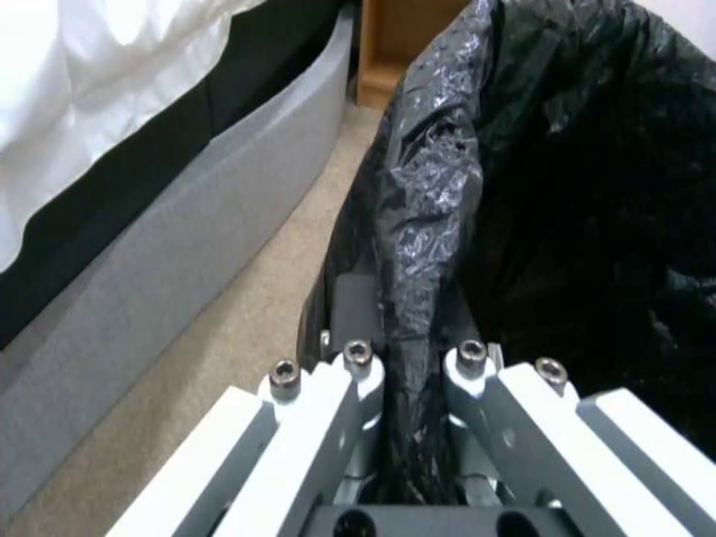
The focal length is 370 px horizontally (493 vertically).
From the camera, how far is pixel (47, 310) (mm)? about 355 millimetres
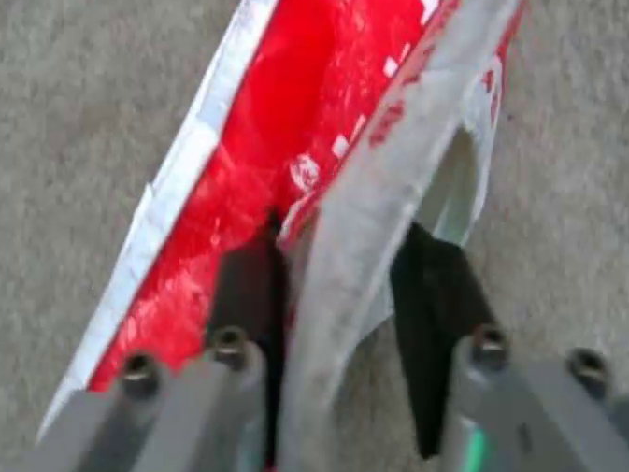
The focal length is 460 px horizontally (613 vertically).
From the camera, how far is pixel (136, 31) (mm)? about 121 millimetres
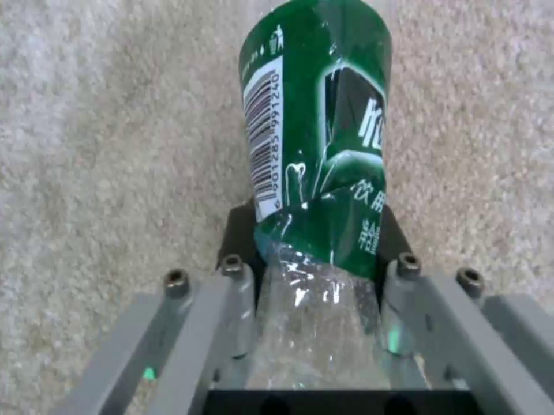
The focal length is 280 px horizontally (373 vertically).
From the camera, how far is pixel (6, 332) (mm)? about 119 millimetres
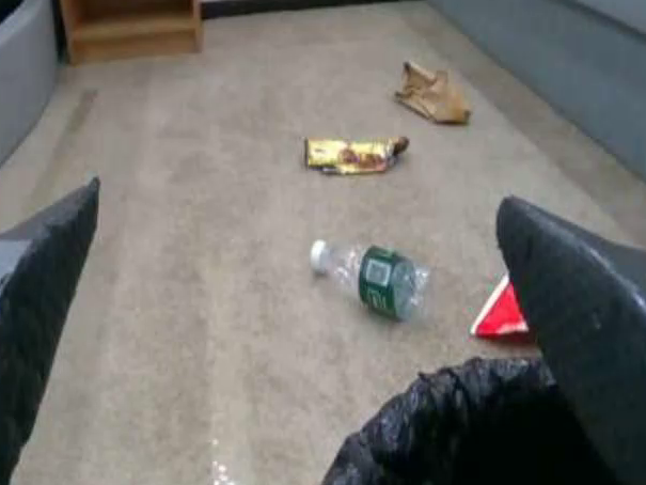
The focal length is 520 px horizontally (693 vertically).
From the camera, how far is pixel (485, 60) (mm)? about 1459 millimetres
